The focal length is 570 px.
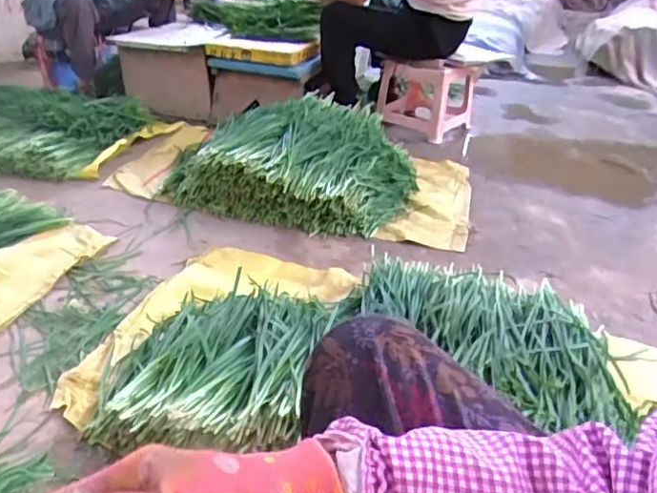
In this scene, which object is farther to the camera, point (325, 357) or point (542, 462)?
point (325, 357)

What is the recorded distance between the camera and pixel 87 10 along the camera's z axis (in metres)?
1.834

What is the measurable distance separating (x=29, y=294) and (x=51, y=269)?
82 mm

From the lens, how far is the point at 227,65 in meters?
1.832

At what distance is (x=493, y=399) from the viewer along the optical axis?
0.445 metres

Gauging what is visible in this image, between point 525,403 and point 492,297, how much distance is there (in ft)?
0.820

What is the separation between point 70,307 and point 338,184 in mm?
664

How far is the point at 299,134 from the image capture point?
1451 mm

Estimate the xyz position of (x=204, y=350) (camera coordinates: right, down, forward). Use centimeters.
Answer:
(-18.4, 15.5, 83.6)

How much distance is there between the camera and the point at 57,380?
2.915 ft

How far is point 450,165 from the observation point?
71.17 inches

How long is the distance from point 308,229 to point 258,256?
191 mm

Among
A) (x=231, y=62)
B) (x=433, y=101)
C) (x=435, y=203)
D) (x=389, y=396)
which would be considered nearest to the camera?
(x=389, y=396)

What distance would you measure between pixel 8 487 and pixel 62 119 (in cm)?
135.7

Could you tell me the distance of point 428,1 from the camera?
1732mm

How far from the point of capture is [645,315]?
1192mm

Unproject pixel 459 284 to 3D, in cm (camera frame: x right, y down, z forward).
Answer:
(23.6, 6.9, 105.7)

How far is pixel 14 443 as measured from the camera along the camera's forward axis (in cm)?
80.7

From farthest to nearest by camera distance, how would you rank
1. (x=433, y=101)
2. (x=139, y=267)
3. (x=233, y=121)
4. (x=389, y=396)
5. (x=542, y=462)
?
(x=433, y=101), (x=233, y=121), (x=139, y=267), (x=389, y=396), (x=542, y=462)

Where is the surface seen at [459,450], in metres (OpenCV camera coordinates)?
(0.070, 0.109, 0.312)

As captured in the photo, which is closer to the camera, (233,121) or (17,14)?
(233,121)

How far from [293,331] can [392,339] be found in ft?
1.360

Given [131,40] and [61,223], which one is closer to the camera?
[61,223]
